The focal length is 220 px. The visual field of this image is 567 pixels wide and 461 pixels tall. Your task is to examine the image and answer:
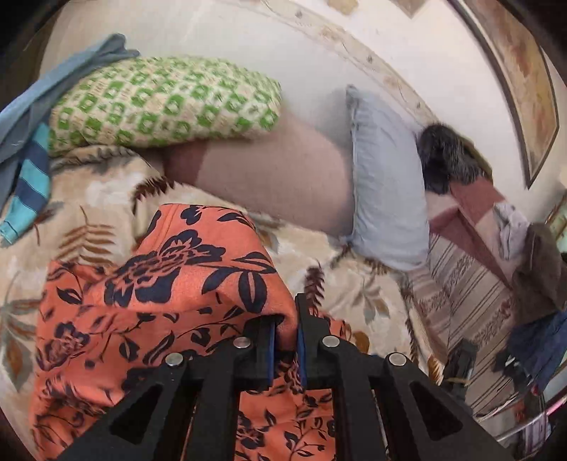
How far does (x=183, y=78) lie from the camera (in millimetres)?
312

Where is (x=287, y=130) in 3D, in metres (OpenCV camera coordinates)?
(0.013, -0.301, 0.519)

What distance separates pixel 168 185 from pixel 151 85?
0.720 feet

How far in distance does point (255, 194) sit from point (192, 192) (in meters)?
0.163

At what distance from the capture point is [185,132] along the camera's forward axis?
1.160ft

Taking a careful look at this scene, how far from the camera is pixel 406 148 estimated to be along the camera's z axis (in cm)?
61.4

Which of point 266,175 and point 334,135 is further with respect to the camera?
point 334,135

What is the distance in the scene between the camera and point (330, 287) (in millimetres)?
463

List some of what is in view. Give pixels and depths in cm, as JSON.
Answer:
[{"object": "pale blue pillow", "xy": [386, 184], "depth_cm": 52.1}, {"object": "green checked pillow", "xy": [159, 106], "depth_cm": 29.4}]

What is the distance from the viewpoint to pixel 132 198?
31.2 centimetres

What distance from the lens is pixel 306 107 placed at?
66.8 centimetres

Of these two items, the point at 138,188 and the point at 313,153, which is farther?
the point at 313,153

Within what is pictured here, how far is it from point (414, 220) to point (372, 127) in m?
0.318

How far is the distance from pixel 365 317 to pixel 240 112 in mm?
519

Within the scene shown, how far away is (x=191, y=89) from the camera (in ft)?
1.031

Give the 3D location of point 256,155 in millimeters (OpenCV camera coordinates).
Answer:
(-63, -208, 477)

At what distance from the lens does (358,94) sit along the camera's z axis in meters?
0.562

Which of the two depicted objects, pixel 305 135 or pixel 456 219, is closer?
pixel 305 135
